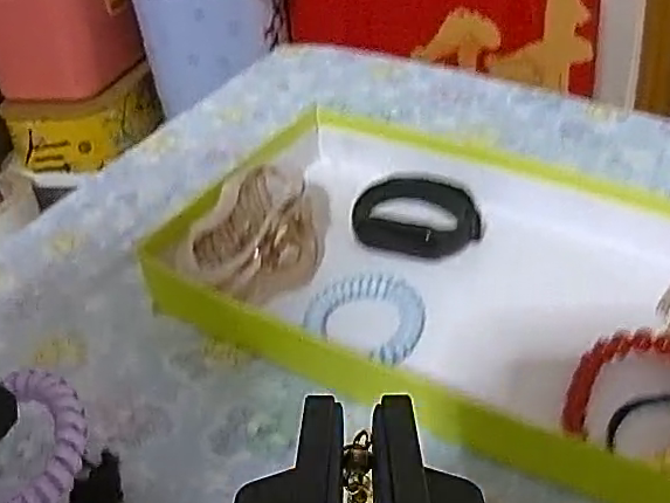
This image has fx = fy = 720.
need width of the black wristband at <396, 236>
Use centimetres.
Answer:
6.4 cm
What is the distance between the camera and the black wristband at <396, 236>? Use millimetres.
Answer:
351 mm
